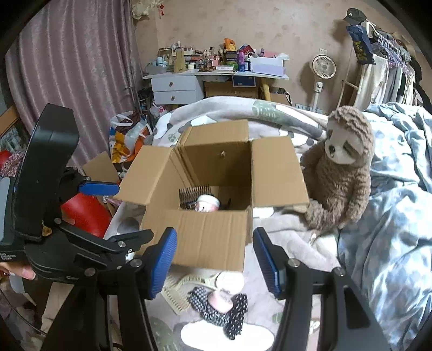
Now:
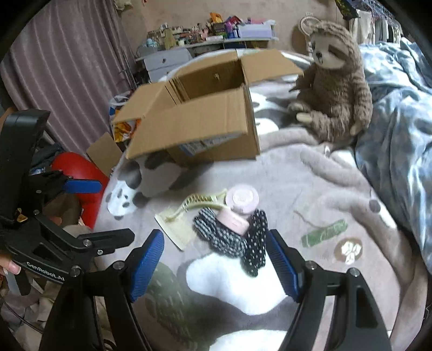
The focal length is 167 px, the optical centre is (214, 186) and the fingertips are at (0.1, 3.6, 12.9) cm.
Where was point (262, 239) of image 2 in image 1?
[241, 317]
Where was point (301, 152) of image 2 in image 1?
[288, 242]
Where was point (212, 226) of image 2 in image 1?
[204, 304]
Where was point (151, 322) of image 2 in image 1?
out of view
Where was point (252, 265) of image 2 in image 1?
[231, 334]
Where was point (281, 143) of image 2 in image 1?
[272, 231]
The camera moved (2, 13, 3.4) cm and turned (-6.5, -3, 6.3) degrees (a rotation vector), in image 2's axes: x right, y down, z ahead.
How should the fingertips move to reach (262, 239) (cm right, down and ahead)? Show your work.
Same point in image 1: (241, 317)
Lens distortion: too large to triangulate
Depth by eye ≈ 21.8 cm
Right of the camera ≈ 6.7 cm
Down from the camera ≈ 7.3 cm
Offset = (right, down, depth) - fingertips = (6.7, 7.3, 21.8) - (0.1, 3.6, 12.9) = (6.6, 3.7, 8.9) cm
Between the fingers? no
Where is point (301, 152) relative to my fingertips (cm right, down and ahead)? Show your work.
Same point in image 1: (288, 242)
Lens distortion: too large to triangulate
Depth by eye ≈ 28.1 cm
Right of the camera ≈ 16.5 cm
Down from the camera ≈ -6.4 cm
Offset = (right, down, depth) - fingertips = (16.5, -6.4, 28.1) - (0.1, 3.6, 12.9) = (16.4, -10.0, 15.2) cm
Between the fingers? no
